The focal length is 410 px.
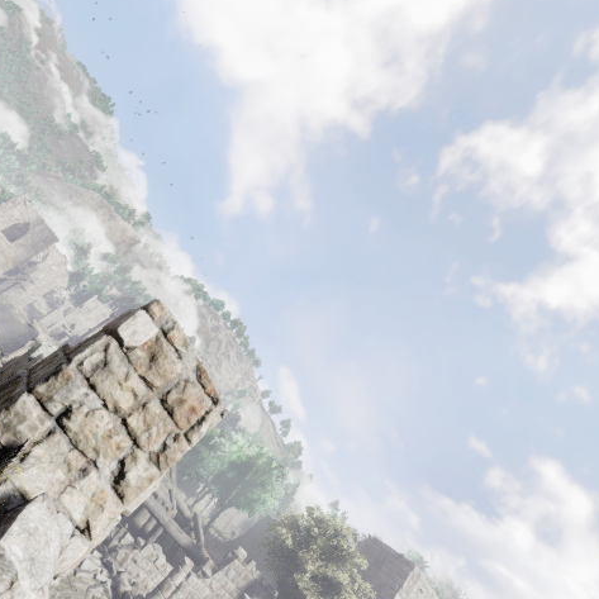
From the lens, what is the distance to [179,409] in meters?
3.60

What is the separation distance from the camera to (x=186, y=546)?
19.9m

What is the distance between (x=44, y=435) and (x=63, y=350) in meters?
1.07

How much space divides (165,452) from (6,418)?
1.28 m

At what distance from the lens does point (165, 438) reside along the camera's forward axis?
3.53 m

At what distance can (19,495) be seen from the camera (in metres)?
2.63

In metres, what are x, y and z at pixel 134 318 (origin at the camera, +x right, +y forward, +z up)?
(-1.43, 3.38, -0.17)

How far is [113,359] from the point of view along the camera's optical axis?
130 inches

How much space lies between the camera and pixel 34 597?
2.27 meters

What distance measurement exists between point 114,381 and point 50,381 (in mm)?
480

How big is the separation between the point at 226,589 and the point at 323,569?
5.47m

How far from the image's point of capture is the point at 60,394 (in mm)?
3085

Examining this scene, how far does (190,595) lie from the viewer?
18023 millimetres

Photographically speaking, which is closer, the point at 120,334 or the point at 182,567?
the point at 120,334

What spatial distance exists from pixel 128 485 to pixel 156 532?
19.5 m

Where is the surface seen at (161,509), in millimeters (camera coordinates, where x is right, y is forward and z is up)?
(-6912, 19566, -10376)

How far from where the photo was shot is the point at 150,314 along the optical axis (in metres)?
3.47

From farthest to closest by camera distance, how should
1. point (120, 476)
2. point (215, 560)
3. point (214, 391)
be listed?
point (215, 560) → point (214, 391) → point (120, 476)

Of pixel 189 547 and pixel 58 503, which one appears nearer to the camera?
pixel 58 503

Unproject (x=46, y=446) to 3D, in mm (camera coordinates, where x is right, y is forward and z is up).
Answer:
(-1994, 3028, -1152)

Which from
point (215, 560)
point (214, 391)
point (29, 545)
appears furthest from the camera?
point (215, 560)

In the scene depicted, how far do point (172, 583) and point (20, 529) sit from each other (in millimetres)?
15971

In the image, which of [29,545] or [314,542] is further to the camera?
[314,542]
